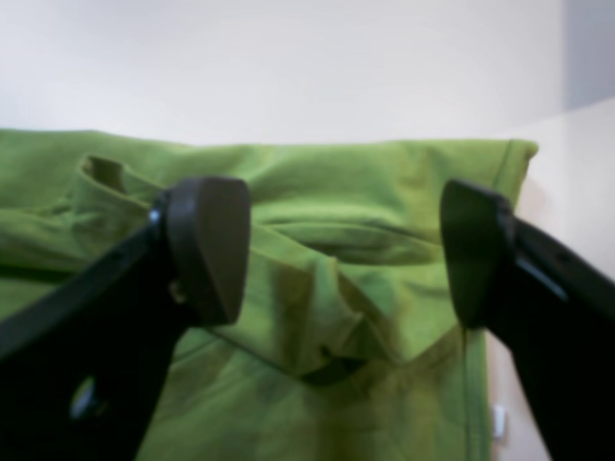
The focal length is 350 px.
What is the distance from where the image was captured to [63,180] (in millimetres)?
136

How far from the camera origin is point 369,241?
0.425 feet

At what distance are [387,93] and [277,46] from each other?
6.2cm

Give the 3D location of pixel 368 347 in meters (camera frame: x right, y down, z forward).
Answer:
(0.021, 0.040, 0.119)

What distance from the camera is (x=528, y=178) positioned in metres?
0.175

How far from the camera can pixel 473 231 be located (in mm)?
80

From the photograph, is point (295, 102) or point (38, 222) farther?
point (295, 102)

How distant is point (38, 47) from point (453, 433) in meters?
0.250

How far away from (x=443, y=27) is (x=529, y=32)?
5.7 centimetres

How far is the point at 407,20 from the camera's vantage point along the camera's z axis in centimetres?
19.5

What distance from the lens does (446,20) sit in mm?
197

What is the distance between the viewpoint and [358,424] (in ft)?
0.454

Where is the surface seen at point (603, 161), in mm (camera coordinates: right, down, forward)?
(167, -39, 181)

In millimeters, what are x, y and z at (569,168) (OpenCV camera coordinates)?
(144, -34, 178)

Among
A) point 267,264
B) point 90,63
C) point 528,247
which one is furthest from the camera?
point 90,63

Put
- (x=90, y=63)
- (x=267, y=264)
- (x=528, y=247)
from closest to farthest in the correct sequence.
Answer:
(x=528, y=247) → (x=267, y=264) → (x=90, y=63)

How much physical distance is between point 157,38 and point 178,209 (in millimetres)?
147

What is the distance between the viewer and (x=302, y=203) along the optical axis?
0.442ft

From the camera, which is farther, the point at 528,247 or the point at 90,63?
the point at 90,63

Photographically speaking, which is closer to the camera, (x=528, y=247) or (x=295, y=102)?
(x=528, y=247)

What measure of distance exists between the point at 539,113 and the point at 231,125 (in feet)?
0.552

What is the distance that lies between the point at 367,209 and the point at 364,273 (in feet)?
0.078

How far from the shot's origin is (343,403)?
0.139m
